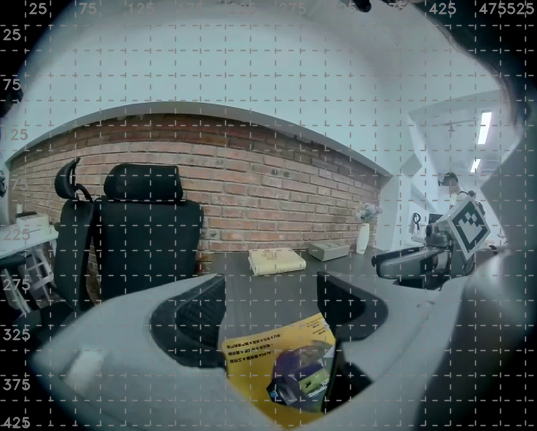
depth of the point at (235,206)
61.8 centimeters
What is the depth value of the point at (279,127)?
57.0 centimeters
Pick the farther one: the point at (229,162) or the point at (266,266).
the point at (229,162)
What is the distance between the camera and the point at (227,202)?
60.2 centimeters
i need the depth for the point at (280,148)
66.0 centimeters
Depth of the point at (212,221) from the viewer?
58.5 centimeters
